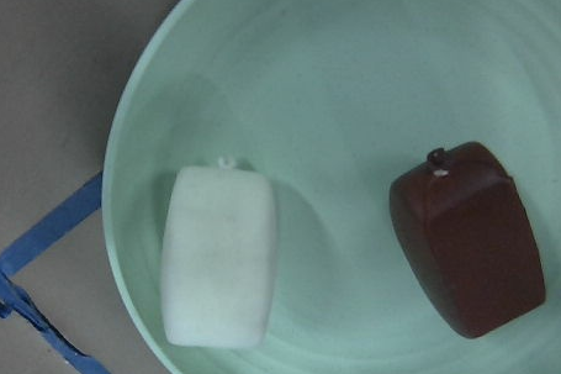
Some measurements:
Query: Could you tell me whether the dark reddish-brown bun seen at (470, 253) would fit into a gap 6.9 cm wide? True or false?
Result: true
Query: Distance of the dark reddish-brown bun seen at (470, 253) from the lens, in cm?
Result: Roughly 17.7 cm from the viewpoint.
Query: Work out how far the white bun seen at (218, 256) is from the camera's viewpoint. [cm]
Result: 17.9 cm.
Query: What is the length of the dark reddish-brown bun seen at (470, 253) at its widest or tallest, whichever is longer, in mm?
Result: Roughly 61 mm.
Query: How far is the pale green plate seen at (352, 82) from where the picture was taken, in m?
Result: 0.198 m.
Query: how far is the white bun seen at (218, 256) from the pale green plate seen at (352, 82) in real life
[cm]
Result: Roughly 7.7 cm.
